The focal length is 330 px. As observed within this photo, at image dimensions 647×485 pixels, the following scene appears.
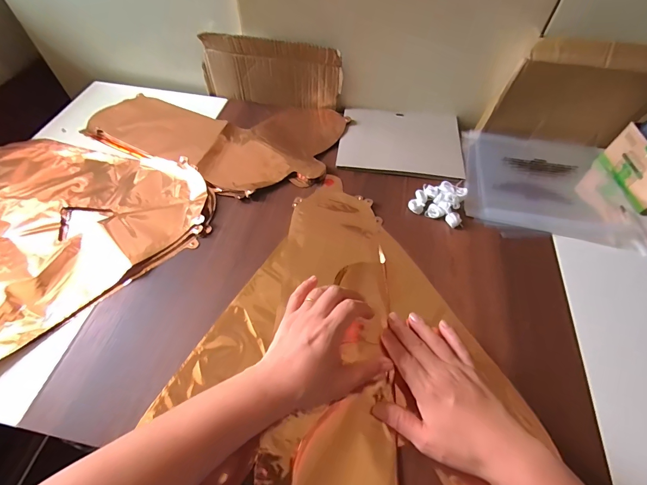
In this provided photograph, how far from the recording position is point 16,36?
103.0 centimetres

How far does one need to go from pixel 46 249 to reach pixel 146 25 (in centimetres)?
63.4

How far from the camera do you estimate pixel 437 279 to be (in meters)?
0.426

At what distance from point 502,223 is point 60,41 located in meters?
0.984

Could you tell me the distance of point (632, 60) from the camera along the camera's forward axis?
1.470ft

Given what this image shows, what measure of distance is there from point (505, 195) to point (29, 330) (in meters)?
0.647

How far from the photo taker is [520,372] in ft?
1.209

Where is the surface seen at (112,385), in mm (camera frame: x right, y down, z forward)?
(-219, 149, 346)

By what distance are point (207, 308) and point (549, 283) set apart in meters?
0.430

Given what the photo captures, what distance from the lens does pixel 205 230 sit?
18.22 inches

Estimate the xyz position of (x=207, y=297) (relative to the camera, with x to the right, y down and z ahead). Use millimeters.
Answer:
(-142, 67, 406)

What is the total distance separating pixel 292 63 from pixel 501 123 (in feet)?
1.231

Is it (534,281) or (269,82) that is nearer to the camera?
(534,281)

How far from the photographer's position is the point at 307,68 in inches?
22.73

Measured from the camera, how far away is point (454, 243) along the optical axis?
456 mm

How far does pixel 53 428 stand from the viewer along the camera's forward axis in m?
0.325

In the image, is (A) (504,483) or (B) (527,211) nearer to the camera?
(A) (504,483)

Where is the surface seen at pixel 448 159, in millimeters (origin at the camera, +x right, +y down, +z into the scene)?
(206, -138, 548)

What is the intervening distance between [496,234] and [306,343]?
1.055 feet

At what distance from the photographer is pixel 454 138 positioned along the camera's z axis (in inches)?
22.80

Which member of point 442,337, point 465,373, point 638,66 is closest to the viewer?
point 465,373

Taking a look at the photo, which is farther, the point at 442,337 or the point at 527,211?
the point at 527,211

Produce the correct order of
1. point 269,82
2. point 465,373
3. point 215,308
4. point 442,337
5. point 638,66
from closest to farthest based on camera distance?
point 465,373 → point 442,337 → point 215,308 → point 638,66 → point 269,82
